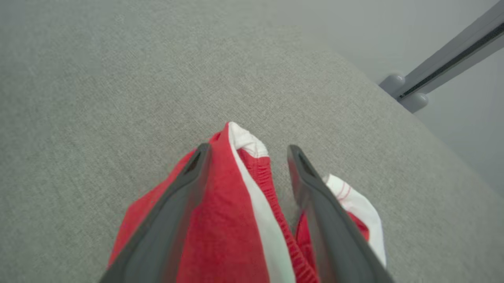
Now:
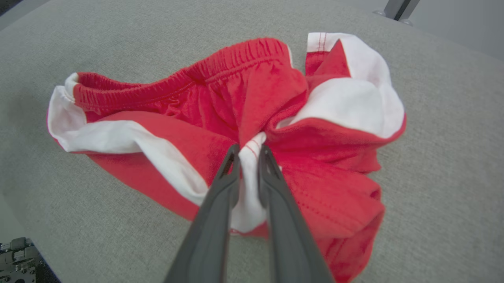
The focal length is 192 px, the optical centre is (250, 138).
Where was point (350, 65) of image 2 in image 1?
hidden
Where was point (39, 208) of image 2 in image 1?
out of view
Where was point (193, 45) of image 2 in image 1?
[165, 117]
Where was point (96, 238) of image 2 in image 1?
out of view
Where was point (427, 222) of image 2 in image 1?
out of view
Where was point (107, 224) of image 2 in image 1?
out of view
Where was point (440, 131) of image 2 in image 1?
out of view
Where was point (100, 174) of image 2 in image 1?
out of view
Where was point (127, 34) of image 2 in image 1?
[82, 65]
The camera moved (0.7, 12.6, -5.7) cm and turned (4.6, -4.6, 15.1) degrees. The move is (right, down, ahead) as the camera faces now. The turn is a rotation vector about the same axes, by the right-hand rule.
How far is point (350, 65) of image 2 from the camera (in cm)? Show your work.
Match in image 1: hidden, so can't triangulate
Depth ~ 15.3 cm
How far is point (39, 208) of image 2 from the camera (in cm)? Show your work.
Match in image 1: out of view, so can't triangulate
Depth ~ 16.2 cm
